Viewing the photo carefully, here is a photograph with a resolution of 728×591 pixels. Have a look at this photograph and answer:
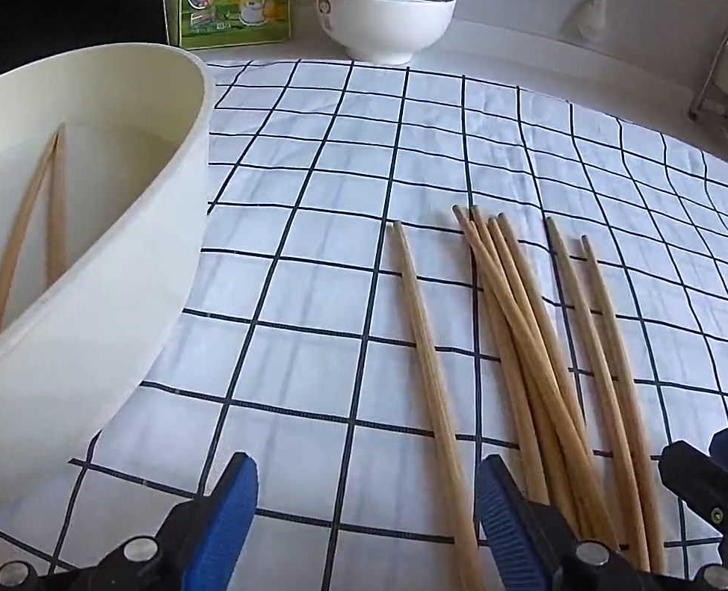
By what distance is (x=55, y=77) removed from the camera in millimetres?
230

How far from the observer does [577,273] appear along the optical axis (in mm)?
229

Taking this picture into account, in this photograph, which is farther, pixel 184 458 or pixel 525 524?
pixel 184 458

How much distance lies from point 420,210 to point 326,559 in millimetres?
184

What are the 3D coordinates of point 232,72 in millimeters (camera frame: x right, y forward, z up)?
(-115, 359, 199)

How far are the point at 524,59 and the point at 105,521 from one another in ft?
1.92

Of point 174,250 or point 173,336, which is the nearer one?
point 174,250

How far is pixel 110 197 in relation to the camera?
0.674ft

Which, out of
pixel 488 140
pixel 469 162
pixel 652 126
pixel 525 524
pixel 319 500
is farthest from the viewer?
pixel 652 126

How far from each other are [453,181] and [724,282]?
0.20m

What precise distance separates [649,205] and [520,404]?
22.7cm

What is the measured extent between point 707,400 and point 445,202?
180 mm

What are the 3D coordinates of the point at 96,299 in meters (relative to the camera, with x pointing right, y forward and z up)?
(-0.069, 0.104, 0.001)

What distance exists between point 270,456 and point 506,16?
53.5 cm

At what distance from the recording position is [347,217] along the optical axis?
0.785ft

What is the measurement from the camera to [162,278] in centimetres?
14.0

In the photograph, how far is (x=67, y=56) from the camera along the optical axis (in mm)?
224

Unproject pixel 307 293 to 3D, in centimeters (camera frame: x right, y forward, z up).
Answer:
(-2.5, 20.2, 0.1)

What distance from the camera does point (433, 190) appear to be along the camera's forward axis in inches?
10.34

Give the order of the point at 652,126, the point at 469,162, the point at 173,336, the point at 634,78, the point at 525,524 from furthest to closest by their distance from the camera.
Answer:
the point at 634,78 > the point at 652,126 > the point at 469,162 > the point at 173,336 > the point at 525,524

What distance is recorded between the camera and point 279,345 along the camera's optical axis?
0.597 feet

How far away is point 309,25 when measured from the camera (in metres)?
0.46

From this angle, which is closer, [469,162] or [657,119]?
[469,162]
